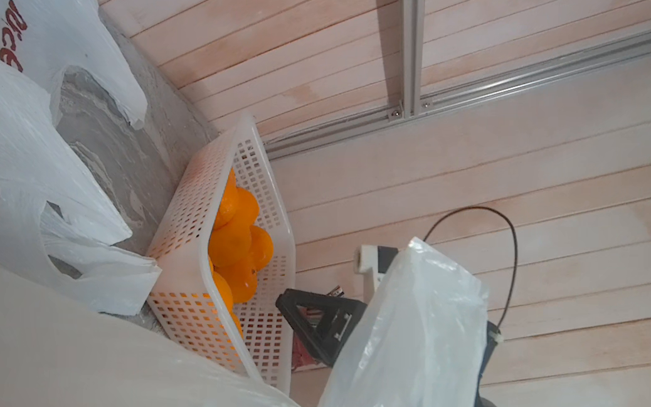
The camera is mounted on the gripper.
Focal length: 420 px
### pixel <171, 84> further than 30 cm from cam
yep

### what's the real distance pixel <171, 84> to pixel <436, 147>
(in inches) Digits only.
20.9

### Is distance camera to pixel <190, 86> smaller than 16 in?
nope

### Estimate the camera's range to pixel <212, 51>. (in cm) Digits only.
63.8

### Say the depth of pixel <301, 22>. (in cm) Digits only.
63.6

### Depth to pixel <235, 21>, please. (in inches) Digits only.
23.6

